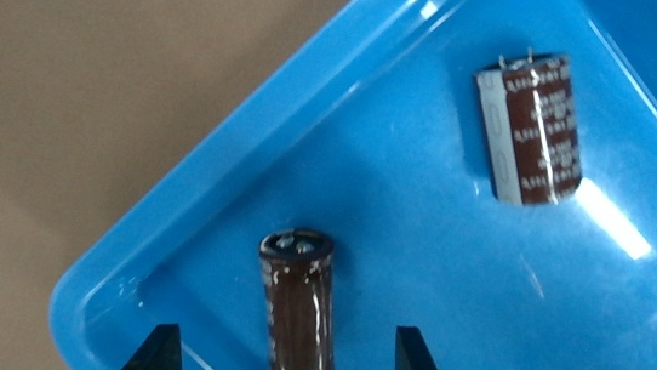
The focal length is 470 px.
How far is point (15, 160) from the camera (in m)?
0.200
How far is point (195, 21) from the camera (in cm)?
17.6
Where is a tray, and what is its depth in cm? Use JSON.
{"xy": [567, 301], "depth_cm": 19.5}
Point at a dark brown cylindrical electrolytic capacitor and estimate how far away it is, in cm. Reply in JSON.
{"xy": [295, 256], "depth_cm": 17.3}
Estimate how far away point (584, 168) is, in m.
0.178
